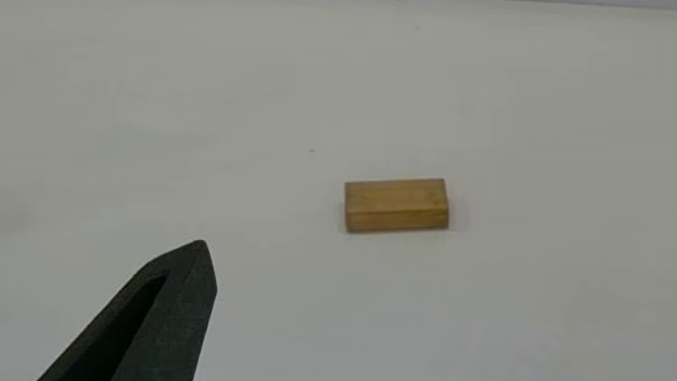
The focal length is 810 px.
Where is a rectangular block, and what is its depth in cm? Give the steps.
Pixel: (395, 205)
Endpoints: (343, 208), (449, 203)
Apparent span = sqrt((449 - 343)^2 + (208 - 203)^2) = 106 px
Actual span: about 5.9 cm
Distance from the camera = focal length * actual span / apparent span = 810 * 5.9 / 106 = 45.1 cm
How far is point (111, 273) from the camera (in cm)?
42.8
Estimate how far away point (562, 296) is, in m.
0.419
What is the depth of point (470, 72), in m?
0.581
